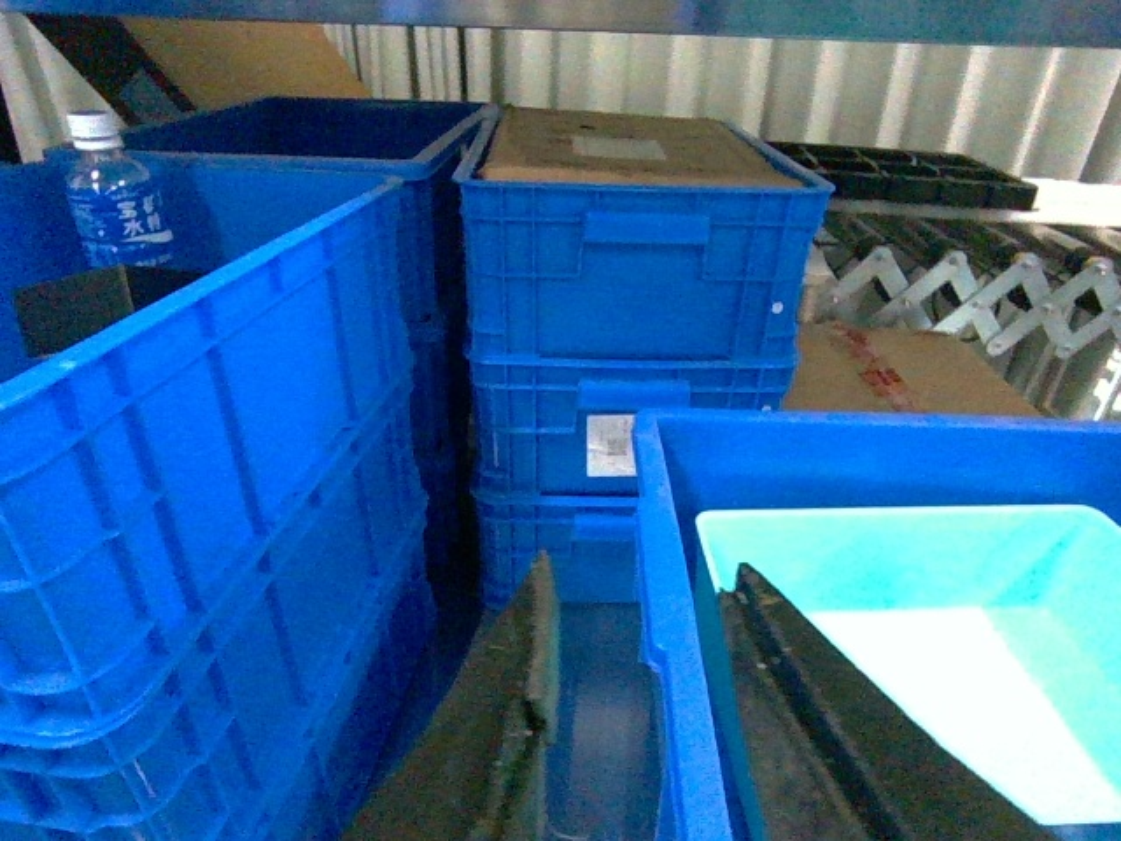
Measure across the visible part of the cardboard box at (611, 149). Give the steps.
Physical size ≈ 27.3 cm
Endpoints: (494, 143), (764, 159)
Size in the image = √((764 - 494)² + (159 - 143)²) = 270 px
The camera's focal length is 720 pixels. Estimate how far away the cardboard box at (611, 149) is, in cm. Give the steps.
Distance = focal length · physical size / size in the image = 720 · 27.3 / 270 = 72.8 cm
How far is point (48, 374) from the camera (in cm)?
26.1
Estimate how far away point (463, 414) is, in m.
0.79
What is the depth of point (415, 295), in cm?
67.2
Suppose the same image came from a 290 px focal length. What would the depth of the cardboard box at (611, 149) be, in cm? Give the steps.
Distance = focal length · physical size / size in the image = 290 · 27.3 / 270 = 29.3 cm
